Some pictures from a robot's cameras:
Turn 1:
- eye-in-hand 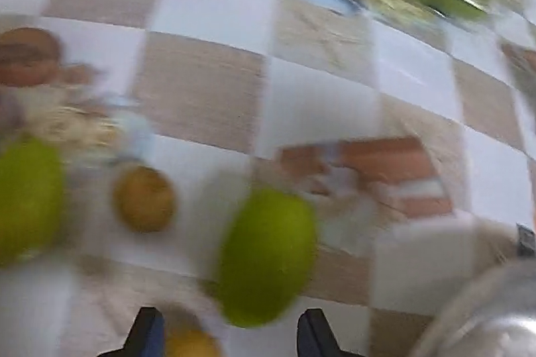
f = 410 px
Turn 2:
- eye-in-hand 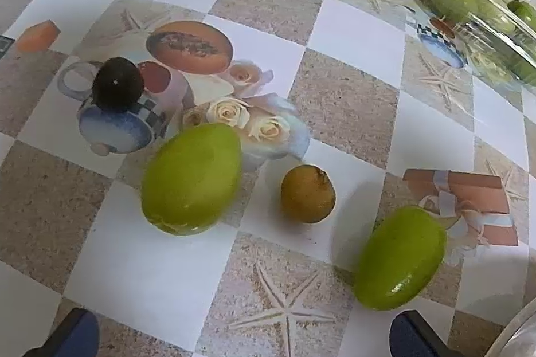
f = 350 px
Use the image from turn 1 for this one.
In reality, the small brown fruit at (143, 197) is 26 mm wide.
